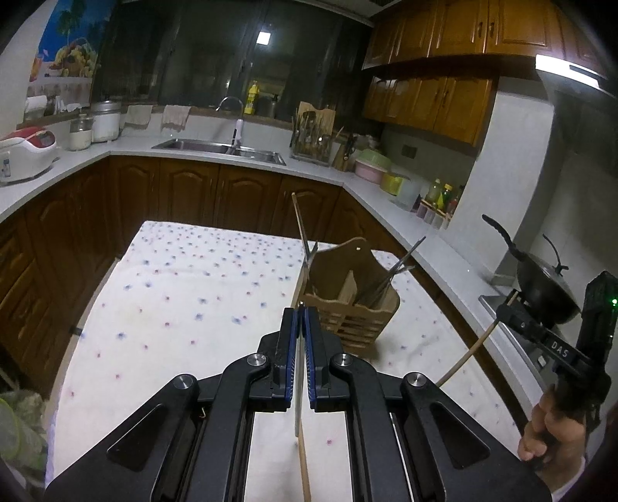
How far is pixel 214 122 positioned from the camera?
1.474 m

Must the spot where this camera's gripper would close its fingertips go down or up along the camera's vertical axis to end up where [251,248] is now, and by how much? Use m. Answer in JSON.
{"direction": "up", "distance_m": 0.049}

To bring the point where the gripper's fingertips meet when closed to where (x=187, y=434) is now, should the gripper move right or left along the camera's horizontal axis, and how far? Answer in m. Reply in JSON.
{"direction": "left", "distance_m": 0.028}

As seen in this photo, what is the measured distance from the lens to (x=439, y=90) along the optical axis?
87.5 centimetres

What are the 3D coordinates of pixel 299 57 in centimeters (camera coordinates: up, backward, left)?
(158.3, -144.0, -2.0)

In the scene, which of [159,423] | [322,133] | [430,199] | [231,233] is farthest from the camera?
[322,133]

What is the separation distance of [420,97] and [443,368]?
1.373 m

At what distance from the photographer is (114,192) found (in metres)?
1.086

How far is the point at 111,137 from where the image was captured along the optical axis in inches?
43.67

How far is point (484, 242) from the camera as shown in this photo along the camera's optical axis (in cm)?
73.5

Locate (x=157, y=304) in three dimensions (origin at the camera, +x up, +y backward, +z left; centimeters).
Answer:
(-8.6, -35.2, 23.8)

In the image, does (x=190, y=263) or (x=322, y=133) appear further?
(x=322, y=133)

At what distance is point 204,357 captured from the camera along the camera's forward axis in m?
0.304

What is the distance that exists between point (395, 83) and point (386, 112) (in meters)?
0.242

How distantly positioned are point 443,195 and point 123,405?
1494 millimetres

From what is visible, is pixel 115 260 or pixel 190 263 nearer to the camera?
pixel 190 263

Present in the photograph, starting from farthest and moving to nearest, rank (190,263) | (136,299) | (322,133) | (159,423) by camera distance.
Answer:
1. (322,133)
2. (190,263)
3. (136,299)
4. (159,423)

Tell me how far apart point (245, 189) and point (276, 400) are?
4.295 ft

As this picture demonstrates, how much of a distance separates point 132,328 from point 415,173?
175.0cm

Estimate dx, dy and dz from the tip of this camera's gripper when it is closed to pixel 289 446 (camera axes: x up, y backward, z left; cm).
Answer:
(-20.3, -9.2, 0.9)

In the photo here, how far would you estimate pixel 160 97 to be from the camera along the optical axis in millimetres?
1376

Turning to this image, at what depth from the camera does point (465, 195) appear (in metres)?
0.840

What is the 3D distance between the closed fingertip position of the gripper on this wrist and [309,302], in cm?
18.6

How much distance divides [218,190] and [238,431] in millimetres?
1335

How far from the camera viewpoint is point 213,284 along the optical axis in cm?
43.9

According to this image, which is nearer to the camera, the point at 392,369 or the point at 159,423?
the point at 159,423

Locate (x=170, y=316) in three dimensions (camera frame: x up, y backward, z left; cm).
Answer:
(-10.3, -34.1, 20.8)
